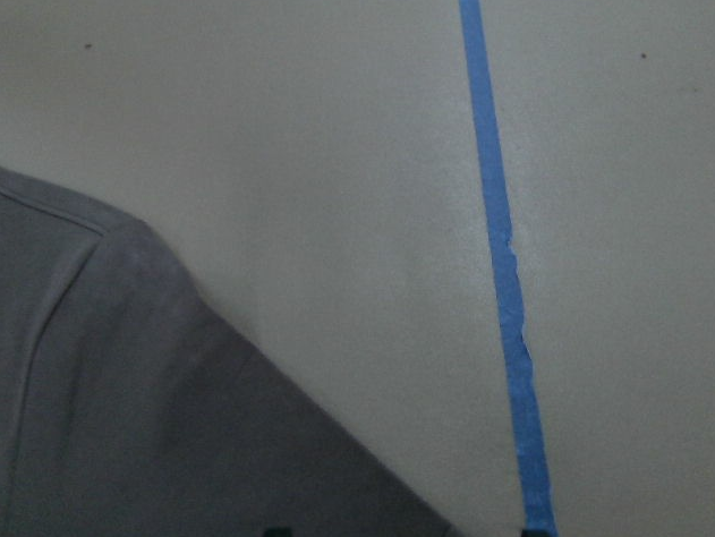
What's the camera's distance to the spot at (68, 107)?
287 mm
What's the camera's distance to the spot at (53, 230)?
256 mm
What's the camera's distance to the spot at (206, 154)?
261 mm
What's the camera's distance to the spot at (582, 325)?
201 mm
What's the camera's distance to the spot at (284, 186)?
246 mm
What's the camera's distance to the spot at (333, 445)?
198 mm
